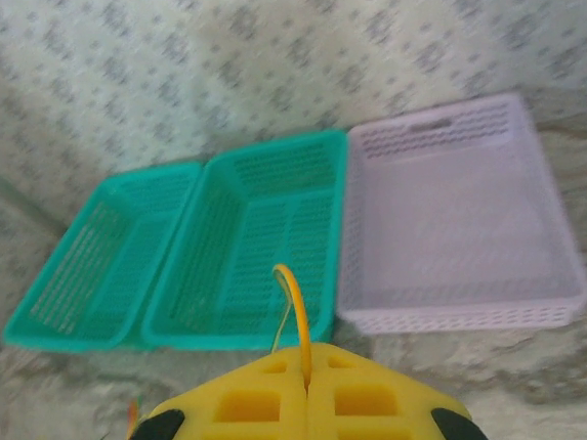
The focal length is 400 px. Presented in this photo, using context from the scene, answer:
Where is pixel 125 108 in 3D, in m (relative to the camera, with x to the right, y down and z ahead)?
(-0.288, -0.191, 0.688)

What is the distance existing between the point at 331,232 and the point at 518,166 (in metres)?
0.308

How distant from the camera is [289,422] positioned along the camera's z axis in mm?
61

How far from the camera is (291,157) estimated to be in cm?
67.5

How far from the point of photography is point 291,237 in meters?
0.664

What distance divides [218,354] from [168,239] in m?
0.189

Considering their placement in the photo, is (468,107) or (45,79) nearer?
(468,107)

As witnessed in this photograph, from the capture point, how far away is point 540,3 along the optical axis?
1.593ft

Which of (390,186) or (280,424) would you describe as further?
(390,186)

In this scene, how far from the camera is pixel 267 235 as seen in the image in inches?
27.02

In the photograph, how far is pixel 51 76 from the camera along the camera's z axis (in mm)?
652

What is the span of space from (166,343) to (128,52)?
1.409ft

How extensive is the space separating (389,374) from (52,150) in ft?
2.885

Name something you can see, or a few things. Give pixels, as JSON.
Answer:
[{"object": "orange cable", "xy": [301, 306]}]

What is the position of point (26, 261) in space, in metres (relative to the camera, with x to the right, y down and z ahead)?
(-0.603, 0.093, 0.909)

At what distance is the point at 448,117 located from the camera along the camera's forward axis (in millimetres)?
605

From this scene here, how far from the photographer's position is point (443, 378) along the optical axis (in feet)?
1.471

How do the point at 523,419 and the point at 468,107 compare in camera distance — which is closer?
the point at 523,419
